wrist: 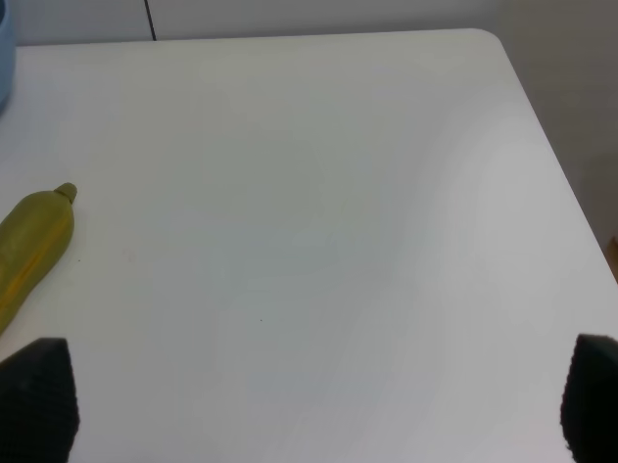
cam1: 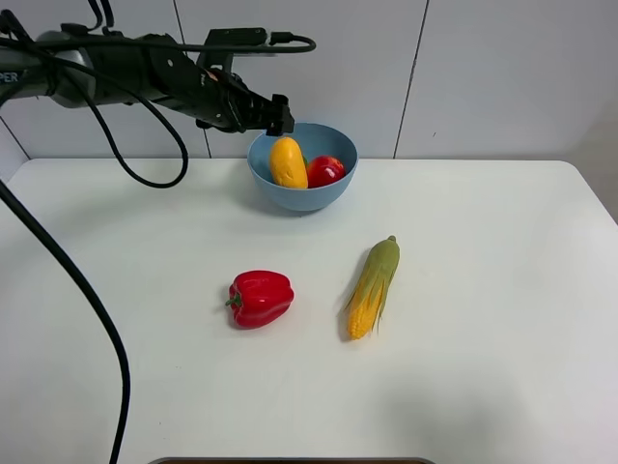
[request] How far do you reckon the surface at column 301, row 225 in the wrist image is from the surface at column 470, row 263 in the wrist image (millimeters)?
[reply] About 143 mm
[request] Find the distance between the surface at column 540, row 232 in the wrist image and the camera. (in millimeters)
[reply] About 510 mm
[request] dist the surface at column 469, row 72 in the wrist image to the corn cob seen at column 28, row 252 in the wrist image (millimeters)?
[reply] About 478 mm
